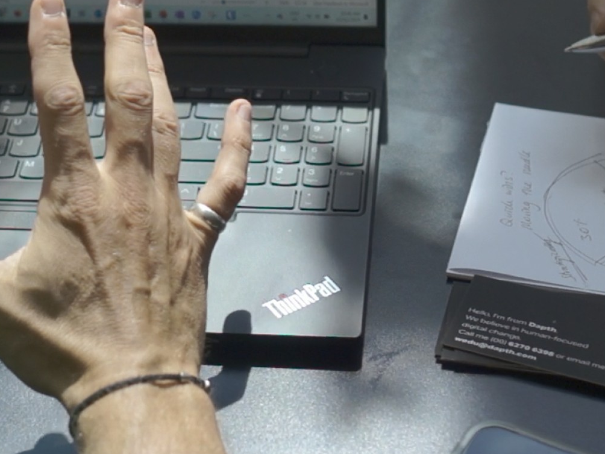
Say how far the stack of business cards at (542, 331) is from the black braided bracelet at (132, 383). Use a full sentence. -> The distance of the stack of business cards at (542, 331) from the black braided bracelet at (132, 383) is about 20.3cm.
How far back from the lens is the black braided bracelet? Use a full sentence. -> The picture puts the black braided bracelet at a depth of 55.6cm.
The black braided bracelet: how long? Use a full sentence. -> Taking its longest dimension, the black braided bracelet measures about 5.7cm.
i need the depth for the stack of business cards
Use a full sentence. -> The camera sees the stack of business cards at a depth of 63.8cm.
